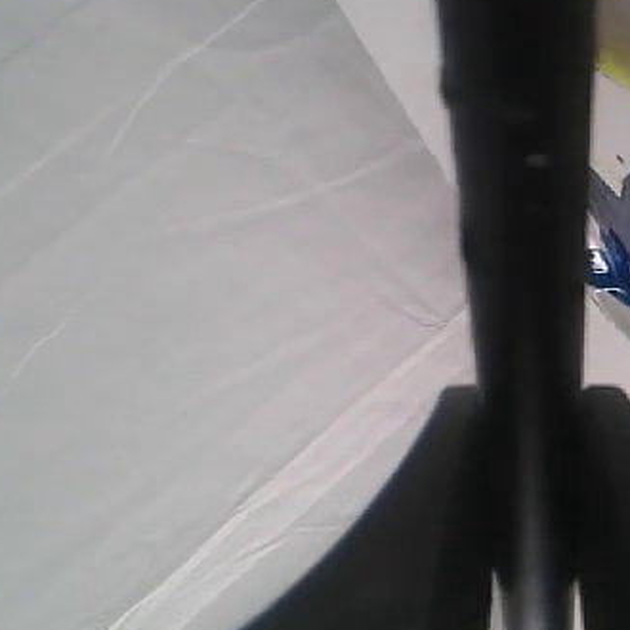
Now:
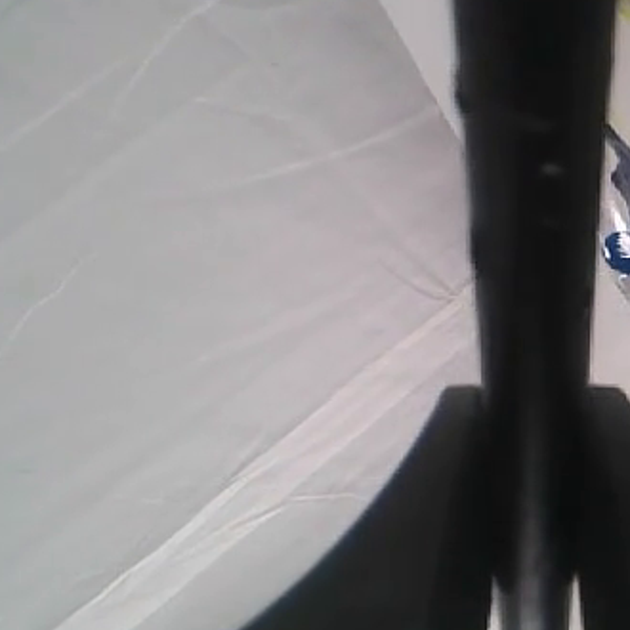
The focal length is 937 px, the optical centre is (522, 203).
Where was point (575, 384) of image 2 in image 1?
on the gripper
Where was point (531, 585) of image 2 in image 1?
moved
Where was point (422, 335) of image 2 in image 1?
[416, 362]
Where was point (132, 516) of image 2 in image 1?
[136, 553]
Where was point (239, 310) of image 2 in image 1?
[235, 344]
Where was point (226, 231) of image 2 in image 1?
[220, 267]
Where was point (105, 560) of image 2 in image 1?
[110, 598]
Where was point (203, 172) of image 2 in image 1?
[196, 211]
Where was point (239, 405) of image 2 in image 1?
[238, 438]
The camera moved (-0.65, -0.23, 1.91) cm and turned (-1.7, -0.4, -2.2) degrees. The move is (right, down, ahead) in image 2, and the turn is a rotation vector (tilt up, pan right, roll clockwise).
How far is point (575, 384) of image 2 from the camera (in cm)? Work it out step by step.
In image 1: it moves with the camera, so can't triangulate
Estimated depth: about 10.1 cm
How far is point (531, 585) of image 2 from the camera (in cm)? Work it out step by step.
In image 1: it moved, so can't triangulate
Estimated depth: about 11.1 cm
